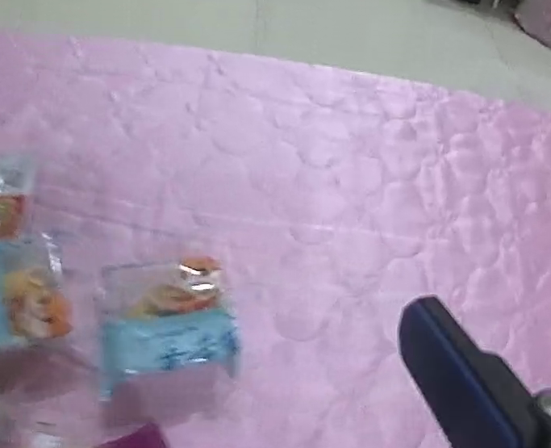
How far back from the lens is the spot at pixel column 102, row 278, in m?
About 0.308 m
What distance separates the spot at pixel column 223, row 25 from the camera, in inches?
About 45.4 in
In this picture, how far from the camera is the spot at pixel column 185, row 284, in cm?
About 28.8 cm
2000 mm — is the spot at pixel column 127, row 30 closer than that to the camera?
Yes
